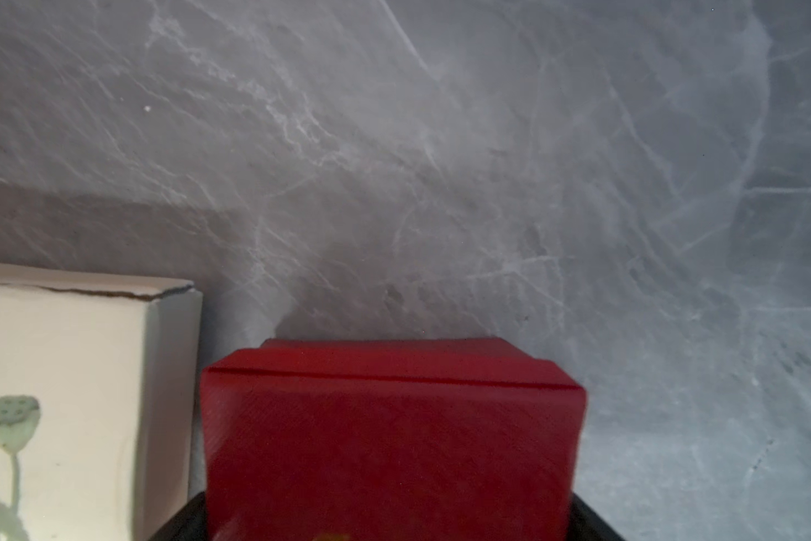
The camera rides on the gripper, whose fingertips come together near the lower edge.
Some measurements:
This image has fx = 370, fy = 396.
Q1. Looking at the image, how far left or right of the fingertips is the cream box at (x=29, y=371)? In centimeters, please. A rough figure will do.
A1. left 9 centimeters

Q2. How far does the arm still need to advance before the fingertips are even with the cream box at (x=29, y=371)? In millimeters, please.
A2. ~10 millimeters

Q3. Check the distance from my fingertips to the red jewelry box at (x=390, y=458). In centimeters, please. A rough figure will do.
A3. ~2 centimeters

